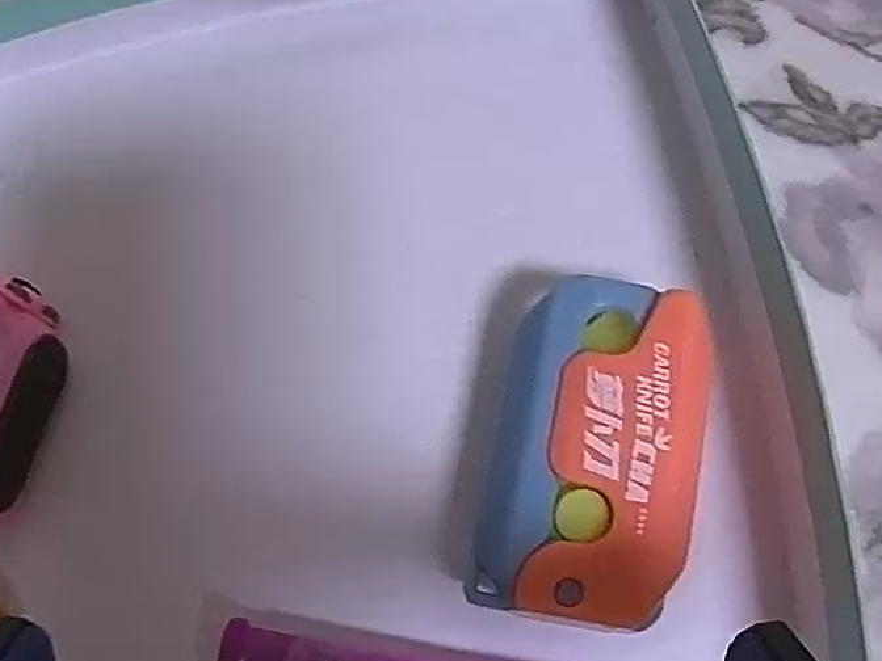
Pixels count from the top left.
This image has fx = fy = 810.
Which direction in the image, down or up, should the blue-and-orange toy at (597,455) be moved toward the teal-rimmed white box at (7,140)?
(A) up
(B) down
(A)
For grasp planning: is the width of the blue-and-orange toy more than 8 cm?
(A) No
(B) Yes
(A)
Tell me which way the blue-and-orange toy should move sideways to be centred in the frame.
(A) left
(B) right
(A)
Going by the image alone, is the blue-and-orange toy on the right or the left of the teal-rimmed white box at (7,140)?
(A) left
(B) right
(B)
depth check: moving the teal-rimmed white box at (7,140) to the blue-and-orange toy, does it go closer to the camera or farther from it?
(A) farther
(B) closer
(B)
